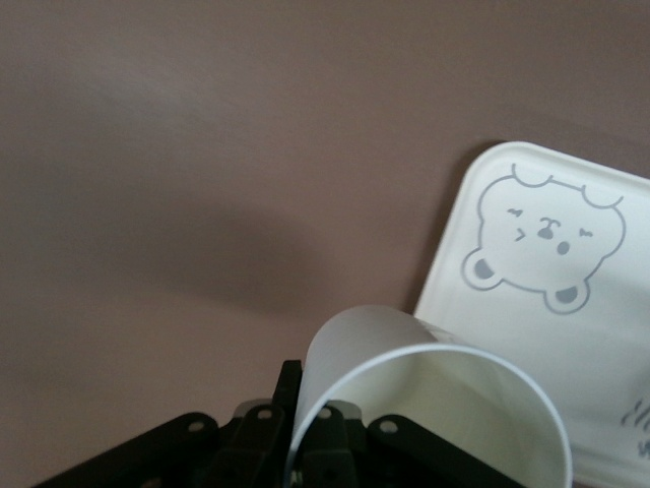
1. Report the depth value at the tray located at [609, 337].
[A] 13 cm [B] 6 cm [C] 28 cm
[C] 28 cm
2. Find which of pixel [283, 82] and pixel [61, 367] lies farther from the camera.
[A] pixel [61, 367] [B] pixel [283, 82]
[A] pixel [61, 367]
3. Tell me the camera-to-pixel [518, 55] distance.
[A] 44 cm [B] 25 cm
[B] 25 cm
